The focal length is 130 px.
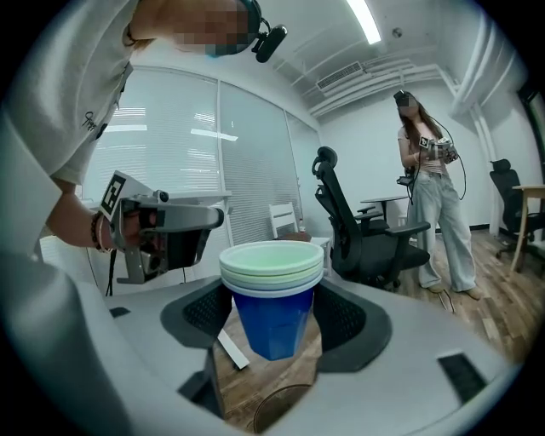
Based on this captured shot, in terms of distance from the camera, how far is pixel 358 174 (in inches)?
85.40

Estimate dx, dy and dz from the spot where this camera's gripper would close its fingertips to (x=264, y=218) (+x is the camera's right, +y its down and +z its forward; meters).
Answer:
(-0.092, -0.011, 1.210)

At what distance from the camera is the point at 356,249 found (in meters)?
0.567

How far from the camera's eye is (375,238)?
2.805ft

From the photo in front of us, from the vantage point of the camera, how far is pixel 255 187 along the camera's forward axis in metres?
1.259

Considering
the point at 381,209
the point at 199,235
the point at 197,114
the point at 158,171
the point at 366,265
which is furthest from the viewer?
the point at 381,209

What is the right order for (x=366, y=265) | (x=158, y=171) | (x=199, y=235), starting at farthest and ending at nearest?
(x=158, y=171)
(x=366, y=265)
(x=199, y=235)

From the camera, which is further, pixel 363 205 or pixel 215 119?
pixel 363 205

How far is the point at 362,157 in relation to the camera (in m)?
2.072

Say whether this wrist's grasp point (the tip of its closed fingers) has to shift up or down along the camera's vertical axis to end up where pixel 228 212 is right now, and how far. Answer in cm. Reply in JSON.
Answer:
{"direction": "up", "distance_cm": 6.0}

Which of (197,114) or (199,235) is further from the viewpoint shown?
(197,114)

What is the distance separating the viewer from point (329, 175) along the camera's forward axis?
1.920ft

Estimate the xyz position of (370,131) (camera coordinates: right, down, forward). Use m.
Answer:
(1.864, -1.597, 1.878)

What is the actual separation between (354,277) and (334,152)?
70.4cm

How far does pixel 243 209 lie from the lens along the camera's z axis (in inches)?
45.75

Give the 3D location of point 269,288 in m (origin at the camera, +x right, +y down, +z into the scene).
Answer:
(-0.002, 0.036, 0.058)

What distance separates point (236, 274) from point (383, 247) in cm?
94.2

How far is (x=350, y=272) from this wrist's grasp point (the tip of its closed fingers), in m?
0.691

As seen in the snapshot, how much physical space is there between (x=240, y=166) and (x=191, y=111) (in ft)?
2.268

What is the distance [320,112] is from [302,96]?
22.11 inches

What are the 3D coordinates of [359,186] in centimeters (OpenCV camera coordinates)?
(164.1, -52.6, 217.6)

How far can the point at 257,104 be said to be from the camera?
1351 mm

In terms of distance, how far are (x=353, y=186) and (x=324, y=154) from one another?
1.972 meters

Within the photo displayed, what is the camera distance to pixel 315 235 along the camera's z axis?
198.5 cm

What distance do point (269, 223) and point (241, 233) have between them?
1.133ft

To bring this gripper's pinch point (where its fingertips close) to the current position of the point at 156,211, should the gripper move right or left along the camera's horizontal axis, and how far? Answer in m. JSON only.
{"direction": "left", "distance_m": 0.121}

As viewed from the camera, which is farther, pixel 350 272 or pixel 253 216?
pixel 253 216
